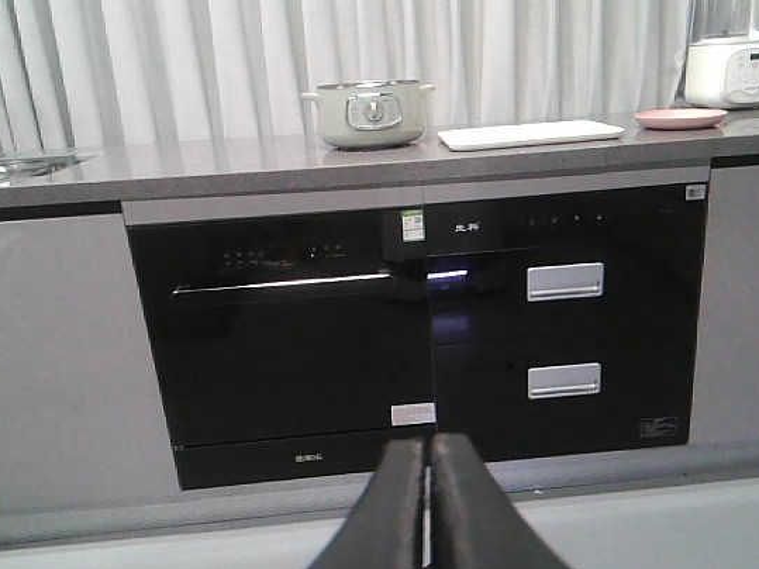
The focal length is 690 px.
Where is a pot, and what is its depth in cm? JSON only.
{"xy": [373, 113], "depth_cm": 147.6}
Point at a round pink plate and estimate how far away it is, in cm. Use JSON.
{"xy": [678, 119], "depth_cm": 150.1}
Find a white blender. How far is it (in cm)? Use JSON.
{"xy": [734, 66], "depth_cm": 174.3}
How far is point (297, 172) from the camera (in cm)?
135.0
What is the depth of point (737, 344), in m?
1.554
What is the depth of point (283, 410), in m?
1.521
